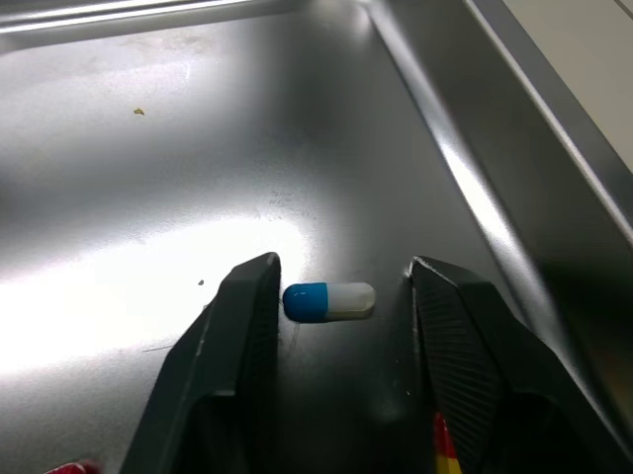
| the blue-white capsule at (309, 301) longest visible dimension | 2 cm |
